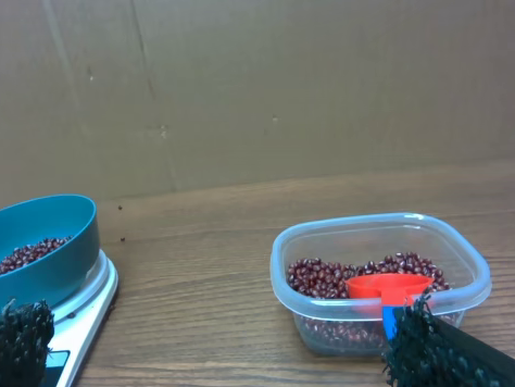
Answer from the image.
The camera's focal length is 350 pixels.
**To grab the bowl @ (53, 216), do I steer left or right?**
Left.

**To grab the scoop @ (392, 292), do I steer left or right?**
Right.

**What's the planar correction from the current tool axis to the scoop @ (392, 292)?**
11.4 centimetres right / 9.1 centimetres down.

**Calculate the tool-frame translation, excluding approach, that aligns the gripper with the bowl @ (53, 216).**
21.6 centimetres left / 13.5 centimetres down.

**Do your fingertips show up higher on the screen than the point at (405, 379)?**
Yes.

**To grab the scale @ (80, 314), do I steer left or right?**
Left.

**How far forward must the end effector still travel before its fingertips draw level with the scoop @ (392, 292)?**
12.1 centimetres.

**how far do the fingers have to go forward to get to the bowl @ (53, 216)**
31.1 centimetres.

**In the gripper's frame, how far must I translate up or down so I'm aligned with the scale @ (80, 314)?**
18.3 centimetres down.

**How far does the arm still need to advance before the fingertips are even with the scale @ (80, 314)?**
19.5 centimetres.

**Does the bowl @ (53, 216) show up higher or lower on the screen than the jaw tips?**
Higher.

